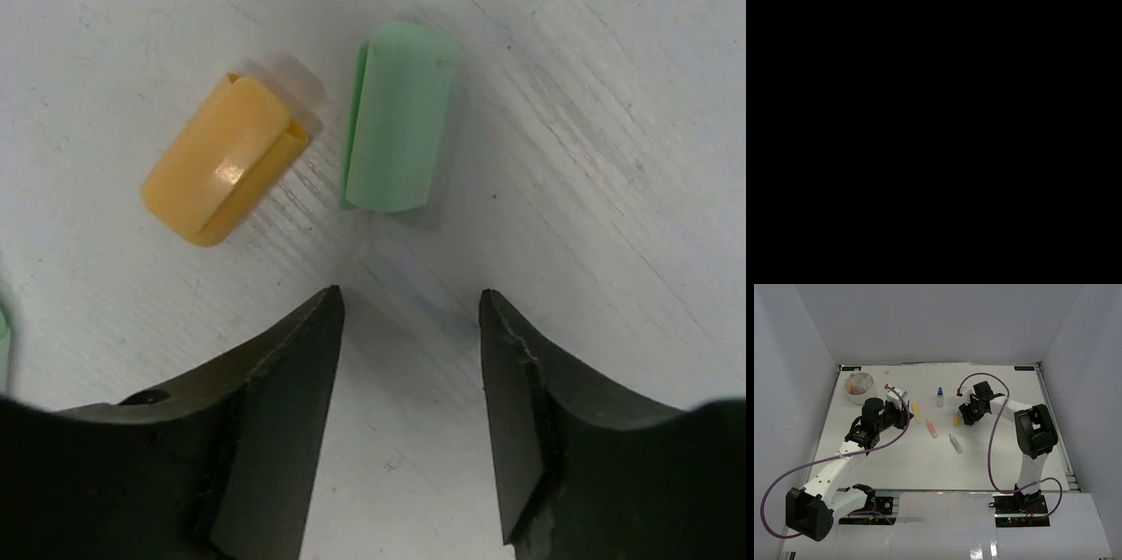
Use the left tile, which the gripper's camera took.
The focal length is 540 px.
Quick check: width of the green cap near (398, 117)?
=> 1 in
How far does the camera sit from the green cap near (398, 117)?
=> 5 in
